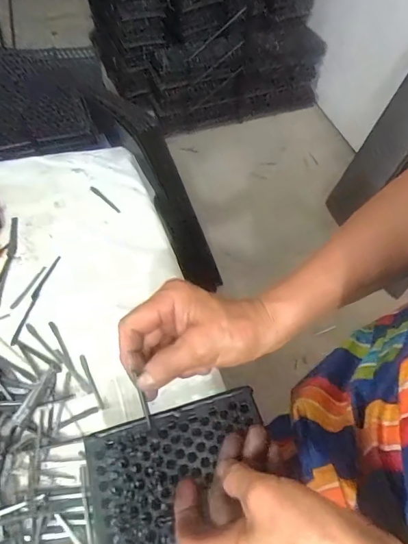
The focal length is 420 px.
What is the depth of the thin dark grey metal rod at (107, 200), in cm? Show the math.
Edges: (90, 186), (120, 212)
Actual size ~ 5.7 cm
Apparent size = sqrt((120 - 90)**2 + (212 - 186)**2) = 40 px
Distance from the camera = focal length * actual size / apparent size = 420 * 5.7 / 40 = 59.9 cm
